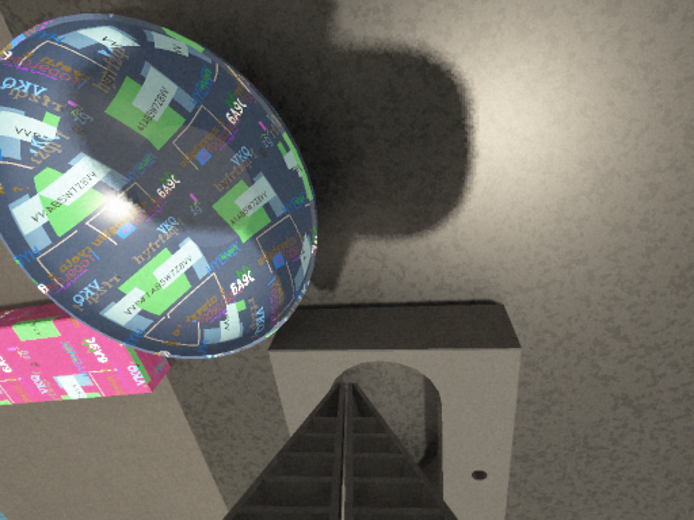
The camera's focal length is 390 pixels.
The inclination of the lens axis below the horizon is 62°.
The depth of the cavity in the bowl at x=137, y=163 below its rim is 4 cm.
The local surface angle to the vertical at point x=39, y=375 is 90°.
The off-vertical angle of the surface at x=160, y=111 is 60°.
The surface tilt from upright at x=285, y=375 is 90°.
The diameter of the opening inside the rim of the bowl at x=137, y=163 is 12 cm.
